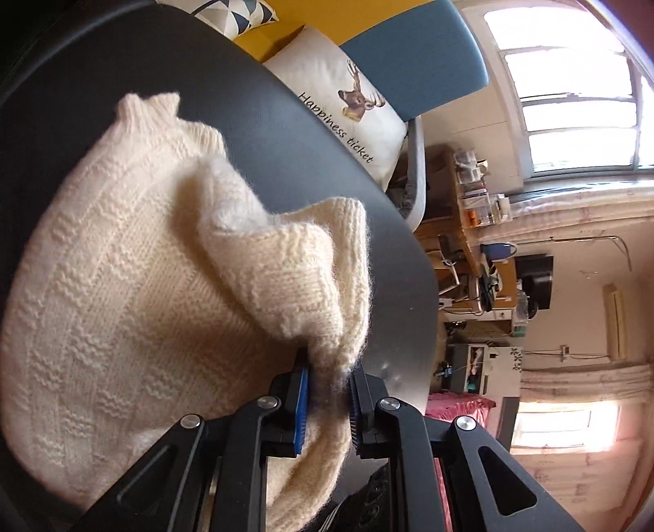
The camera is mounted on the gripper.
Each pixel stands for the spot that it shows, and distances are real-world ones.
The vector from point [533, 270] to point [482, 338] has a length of 96.5 cm.
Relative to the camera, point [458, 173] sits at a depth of 102.8 cm.
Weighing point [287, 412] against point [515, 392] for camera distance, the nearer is point [287, 412].
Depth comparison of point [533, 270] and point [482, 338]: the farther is point [482, 338].
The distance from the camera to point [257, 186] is 24.8 cm.
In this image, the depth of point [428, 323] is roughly 57.2 cm.
